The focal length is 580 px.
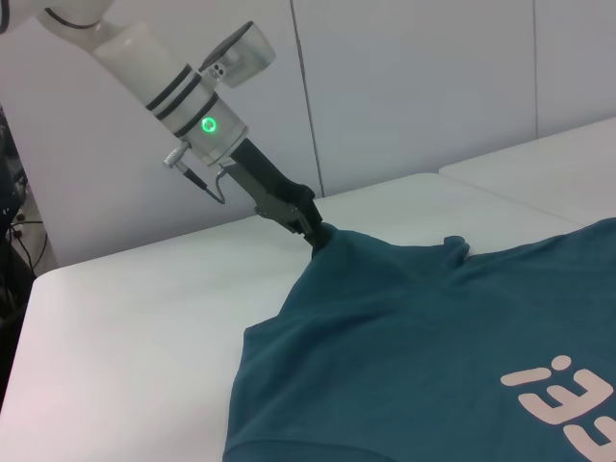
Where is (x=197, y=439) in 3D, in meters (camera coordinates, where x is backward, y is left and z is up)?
(-0.419, 0.083, -0.147)

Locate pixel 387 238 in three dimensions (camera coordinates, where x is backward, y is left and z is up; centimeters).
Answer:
(-69.5, -8.8, -0.6)

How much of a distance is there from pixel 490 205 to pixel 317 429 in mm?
441

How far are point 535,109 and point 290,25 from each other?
430 millimetres

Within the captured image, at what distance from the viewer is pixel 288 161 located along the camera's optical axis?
0.88 meters

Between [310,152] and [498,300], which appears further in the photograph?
[310,152]

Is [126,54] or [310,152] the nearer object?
[126,54]

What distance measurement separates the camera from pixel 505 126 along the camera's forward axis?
3.132 feet

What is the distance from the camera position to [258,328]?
53.8 cm

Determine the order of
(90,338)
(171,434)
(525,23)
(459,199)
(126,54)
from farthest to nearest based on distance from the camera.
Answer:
(525,23) > (459,199) > (90,338) > (126,54) > (171,434)

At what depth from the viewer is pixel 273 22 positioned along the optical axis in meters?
0.80

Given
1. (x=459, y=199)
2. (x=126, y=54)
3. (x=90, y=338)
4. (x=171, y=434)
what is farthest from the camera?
(x=459, y=199)

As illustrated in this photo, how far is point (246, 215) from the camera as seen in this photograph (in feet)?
2.88

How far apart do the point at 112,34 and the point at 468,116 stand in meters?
0.60

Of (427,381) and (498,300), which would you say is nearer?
(427,381)

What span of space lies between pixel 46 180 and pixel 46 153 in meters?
0.04

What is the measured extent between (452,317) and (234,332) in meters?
0.20

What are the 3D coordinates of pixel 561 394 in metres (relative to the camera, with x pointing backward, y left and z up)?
(-0.392, -0.165, -0.107)

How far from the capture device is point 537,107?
0.96 metres

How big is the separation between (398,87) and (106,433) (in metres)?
0.64

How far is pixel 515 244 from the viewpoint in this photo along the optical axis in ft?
2.04

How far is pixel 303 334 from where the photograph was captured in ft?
1.61

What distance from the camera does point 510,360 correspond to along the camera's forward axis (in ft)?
1.43
